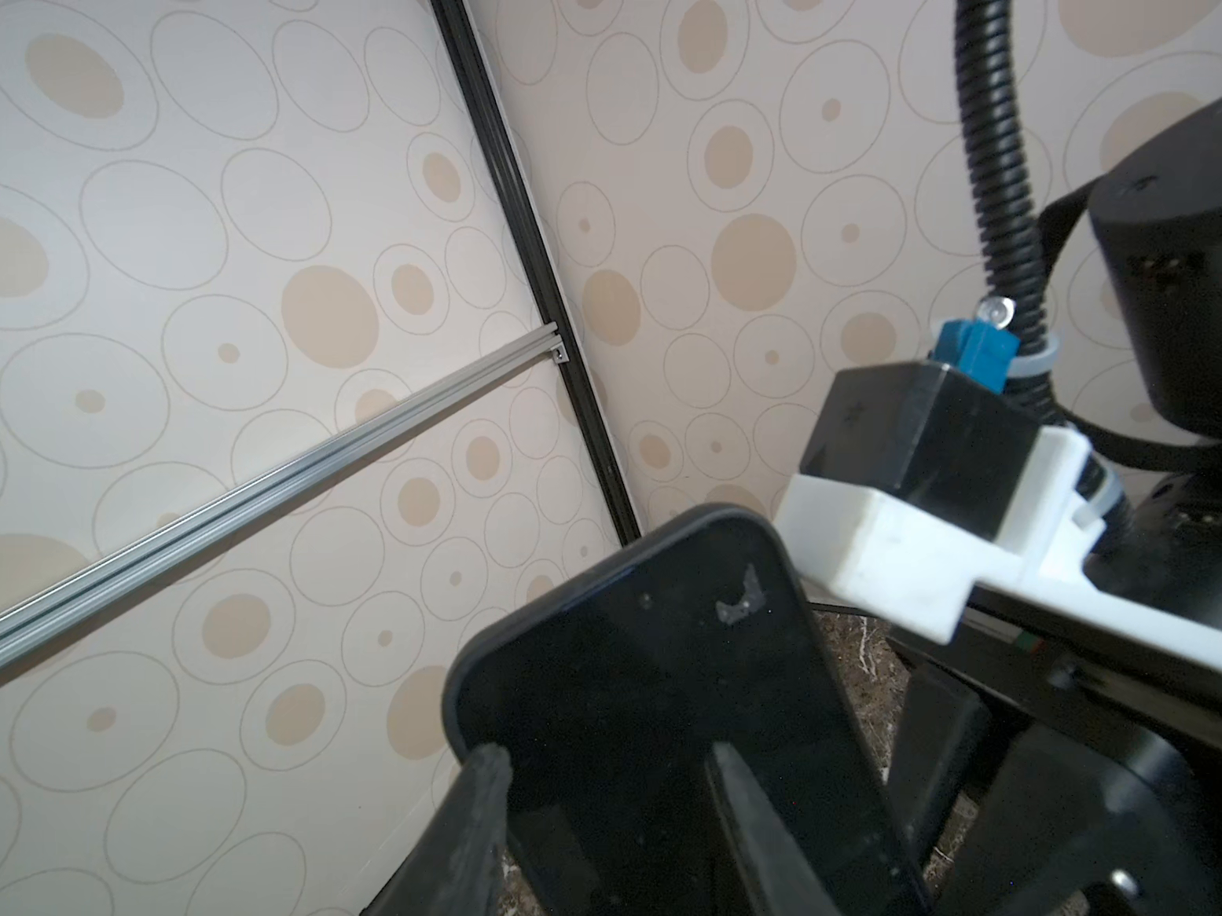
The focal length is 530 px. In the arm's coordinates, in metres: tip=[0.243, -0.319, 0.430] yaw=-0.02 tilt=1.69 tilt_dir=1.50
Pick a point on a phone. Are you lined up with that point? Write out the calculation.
Phone: at (669, 656)
Going straight down, the gripper lands at: (652, 903)
Error right in the image: about 0.018 m
Error up in the image: about 0.015 m
Image right, in the arm's axes = (cos(yaw), sin(yaw)) = (cos(-0.02), sin(-0.02)) = (1.000, -0.020)
Image up, in the arm's axes = (-sin(yaw), cos(yaw)) = (0.020, 1.000)
Move = error right * image right + error up * image up = 0.018 * (1.000, -0.020) + 0.015 * (0.020, 1.000) = (0.018, 0.015) m
Target = tip + move = (0.243, -0.319) + (0.018, 0.015) = (0.261, -0.304) m
Length of the move = sqrt(0.018^2 + 0.015^2) = 0.023 m
Lined up (within 0.02 m)? 0.023 >= 0.02, so no
